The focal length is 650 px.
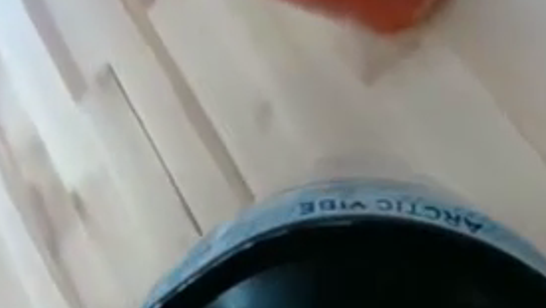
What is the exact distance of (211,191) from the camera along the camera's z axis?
14.81 inches

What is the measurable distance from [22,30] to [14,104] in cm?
5.5

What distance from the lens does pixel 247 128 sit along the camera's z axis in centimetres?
36.3

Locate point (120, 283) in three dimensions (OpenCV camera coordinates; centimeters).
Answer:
(-10.0, 8.5, 41.9)

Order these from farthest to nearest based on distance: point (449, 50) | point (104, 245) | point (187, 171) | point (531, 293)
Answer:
1. point (104, 245)
2. point (187, 171)
3. point (449, 50)
4. point (531, 293)

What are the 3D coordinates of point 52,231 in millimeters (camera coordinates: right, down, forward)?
(-158, 56, 462)

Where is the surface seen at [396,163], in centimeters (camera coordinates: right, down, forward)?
(5.9, 0.5, 30.8)

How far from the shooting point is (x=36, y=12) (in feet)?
1.583

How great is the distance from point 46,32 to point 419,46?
0.288 meters

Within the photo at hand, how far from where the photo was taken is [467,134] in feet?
0.948

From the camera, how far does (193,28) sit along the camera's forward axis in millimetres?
390

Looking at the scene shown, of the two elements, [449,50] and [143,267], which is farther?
[143,267]

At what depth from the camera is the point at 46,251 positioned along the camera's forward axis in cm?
46.6

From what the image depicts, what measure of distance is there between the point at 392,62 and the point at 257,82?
0.267ft

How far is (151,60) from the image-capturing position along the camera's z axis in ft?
1.344

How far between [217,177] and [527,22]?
0.184 m

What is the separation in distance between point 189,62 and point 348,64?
0.108 metres

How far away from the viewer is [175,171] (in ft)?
1.293

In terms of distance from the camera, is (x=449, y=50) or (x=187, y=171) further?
(x=187, y=171)

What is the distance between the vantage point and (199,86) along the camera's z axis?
15.19 inches

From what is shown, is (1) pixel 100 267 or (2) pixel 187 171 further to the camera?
(1) pixel 100 267

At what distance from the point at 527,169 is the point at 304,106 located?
0.119 meters

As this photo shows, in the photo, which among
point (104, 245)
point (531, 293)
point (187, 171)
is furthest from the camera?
point (104, 245)
